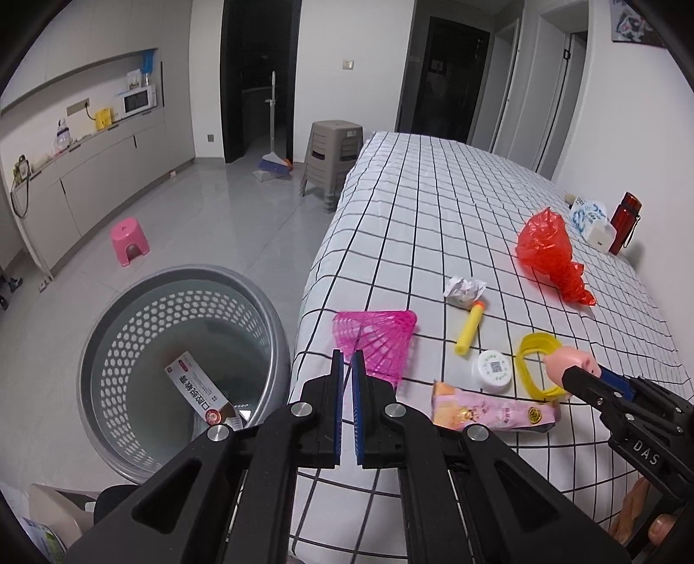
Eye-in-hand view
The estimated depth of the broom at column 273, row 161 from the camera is 203 centimeters.
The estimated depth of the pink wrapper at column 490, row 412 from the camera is 16 centimeters.
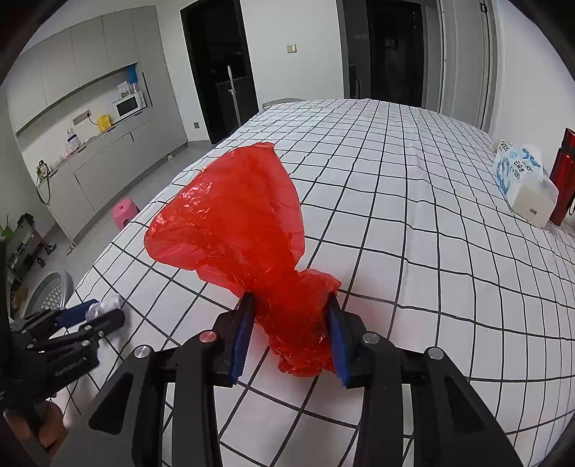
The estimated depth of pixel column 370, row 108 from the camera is 57 centimeters.
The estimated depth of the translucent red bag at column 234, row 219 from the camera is 9 centimeters.
